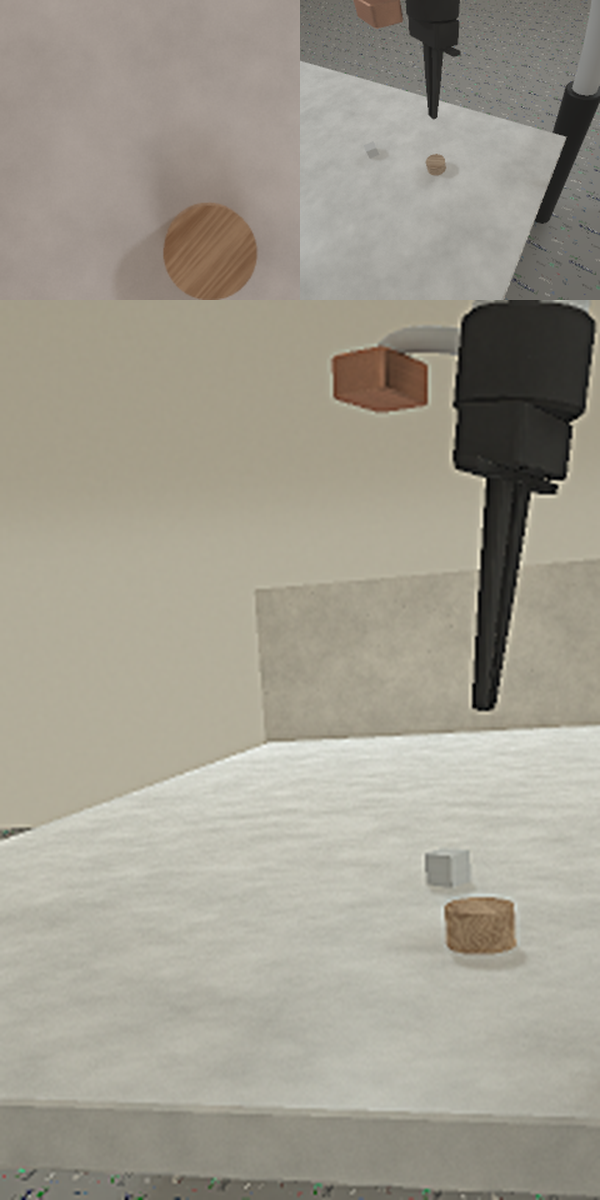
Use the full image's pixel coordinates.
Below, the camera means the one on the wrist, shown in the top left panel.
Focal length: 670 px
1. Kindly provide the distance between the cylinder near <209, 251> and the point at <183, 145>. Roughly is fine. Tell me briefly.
It comes to 5 cm.
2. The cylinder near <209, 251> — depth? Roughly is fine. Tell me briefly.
It's roughly 29 cm from the lens.
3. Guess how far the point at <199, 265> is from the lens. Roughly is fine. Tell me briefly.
29 cm, roughly.
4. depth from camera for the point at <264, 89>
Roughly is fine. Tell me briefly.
It's 31 cm away.
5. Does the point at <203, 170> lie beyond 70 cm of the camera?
no
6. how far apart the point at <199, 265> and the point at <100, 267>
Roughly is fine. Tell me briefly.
Somewhere around 5 cm.
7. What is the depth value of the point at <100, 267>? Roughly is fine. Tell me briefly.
Approximately 31 cm.
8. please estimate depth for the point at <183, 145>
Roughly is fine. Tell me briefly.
Depth: 31 cm.
